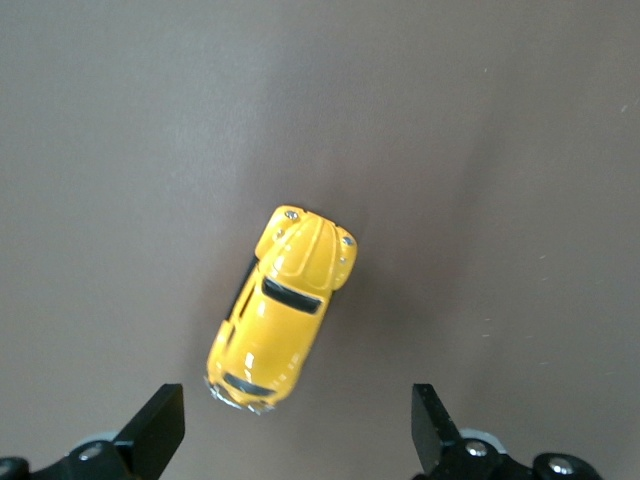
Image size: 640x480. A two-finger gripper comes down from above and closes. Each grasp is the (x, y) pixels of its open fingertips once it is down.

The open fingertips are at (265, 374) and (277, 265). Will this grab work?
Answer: No

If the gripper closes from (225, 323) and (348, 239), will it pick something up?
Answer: No

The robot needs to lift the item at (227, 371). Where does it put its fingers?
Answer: [[218, 289], [327, 341]]

